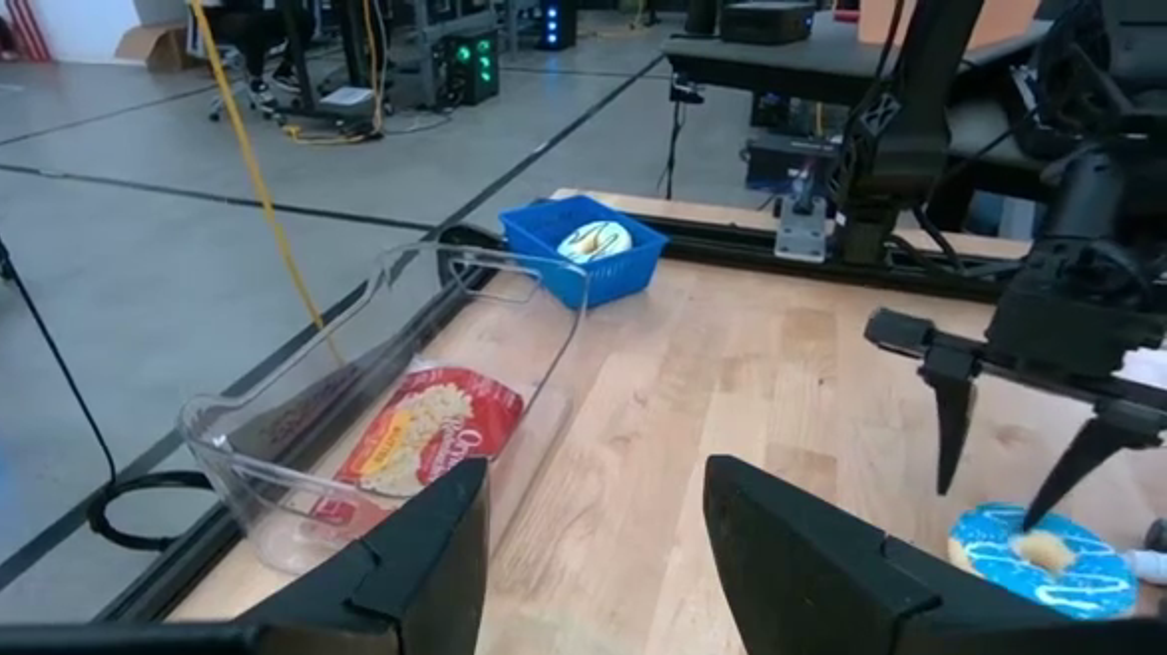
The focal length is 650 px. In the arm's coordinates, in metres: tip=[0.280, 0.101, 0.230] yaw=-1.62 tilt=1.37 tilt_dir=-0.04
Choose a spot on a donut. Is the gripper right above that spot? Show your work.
Donut: pixel (1046, 554)
Where the gripper would land: below the picture
Error right in the picture ≈ 0.261 m
Error up in the picture ≈ 0.160 m
Picture right, in the arm's axes = (cos(yaw), sin(yaw)) = (cos(-1.62), sin(-1.62)) = (-0.049, -0.999)
Picture up, in the arm's axes = (-sin(yaw), cos(yaw)) = (0.999, -0.049)
Move = error right * picture right + error up * picture up = 0.261 * (-0.049, -0.999) + 0.160 * (0.999, -0.049) = (0.147, -0.269) m
Target = tip + move = (0.280, 0.101) + (0.147, -0.269) = (0.427, -0.168) m
Length of the move = sqrt(0.147^2 + (-0.269)^2) = 0.307 m
Lined up (within 0.02 m)? 0.307 >= 0.02, so no
